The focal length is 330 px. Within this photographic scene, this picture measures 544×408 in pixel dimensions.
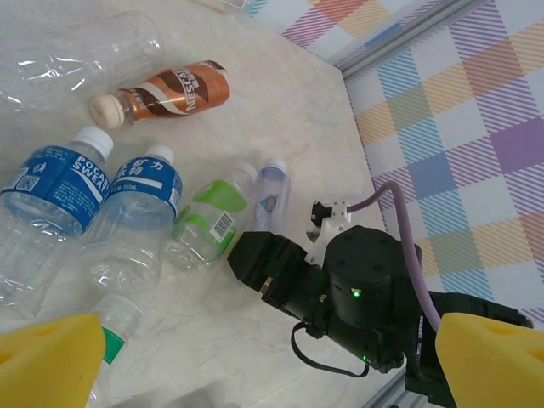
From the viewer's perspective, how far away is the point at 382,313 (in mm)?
254

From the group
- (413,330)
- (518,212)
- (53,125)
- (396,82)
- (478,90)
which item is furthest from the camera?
(396,82)

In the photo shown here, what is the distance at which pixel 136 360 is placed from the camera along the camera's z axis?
30.4cm

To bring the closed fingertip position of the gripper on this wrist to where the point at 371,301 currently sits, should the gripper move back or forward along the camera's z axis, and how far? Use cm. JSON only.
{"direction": "forward", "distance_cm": 15.2}

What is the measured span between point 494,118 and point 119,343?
0.776 m

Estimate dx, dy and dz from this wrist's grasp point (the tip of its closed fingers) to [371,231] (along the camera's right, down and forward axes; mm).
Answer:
(84, -14, 176)

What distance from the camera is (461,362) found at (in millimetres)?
83

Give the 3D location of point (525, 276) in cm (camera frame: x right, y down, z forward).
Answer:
(50.3, 13.9, 64.3)

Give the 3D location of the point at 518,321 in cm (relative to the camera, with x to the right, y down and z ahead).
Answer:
(19.8, 9.2, 26.0)

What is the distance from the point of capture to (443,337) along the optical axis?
9.1cm

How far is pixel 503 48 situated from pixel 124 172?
769 mm

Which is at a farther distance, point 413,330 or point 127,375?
point 127,375

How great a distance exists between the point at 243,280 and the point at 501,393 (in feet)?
0.947

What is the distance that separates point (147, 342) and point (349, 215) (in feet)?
0.819

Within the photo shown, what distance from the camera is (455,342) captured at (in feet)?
0.280

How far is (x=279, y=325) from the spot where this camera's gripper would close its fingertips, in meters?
0.376

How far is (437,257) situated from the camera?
74.8 cm

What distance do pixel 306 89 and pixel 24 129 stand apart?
533 millimetres

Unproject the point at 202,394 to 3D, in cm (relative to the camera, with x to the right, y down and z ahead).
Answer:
(-6.6, 19.5, 34.0)

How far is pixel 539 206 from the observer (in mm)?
631

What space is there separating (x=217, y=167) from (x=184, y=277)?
0.157 meters

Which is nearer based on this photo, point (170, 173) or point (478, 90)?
point (170, 173)

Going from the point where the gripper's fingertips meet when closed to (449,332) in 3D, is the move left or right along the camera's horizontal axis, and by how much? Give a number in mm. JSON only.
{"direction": "right", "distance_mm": 48}

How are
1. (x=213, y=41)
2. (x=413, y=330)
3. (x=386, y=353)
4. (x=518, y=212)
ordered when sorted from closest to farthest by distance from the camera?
(x=413, y=330) < (x=386, y=353) < (x=213, y=41) < (x=518, y=212)

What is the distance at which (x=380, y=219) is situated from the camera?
77.5 centimetres

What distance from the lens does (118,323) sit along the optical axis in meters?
0.260

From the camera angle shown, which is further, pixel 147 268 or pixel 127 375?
pixel 127 375
